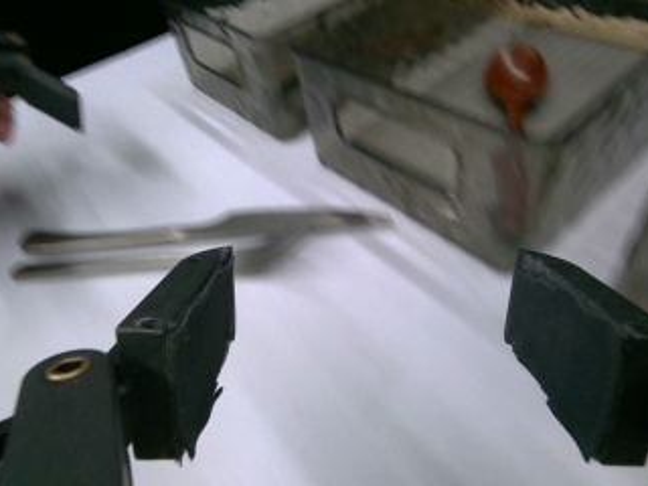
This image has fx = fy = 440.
Tell me how wide the spoon is. Measure in meters. Answer in JSON.

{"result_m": 0.041}

From where this photo was taken, how far away is the spoon? Measure in meters. Answer in JSON.

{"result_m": 0.291}

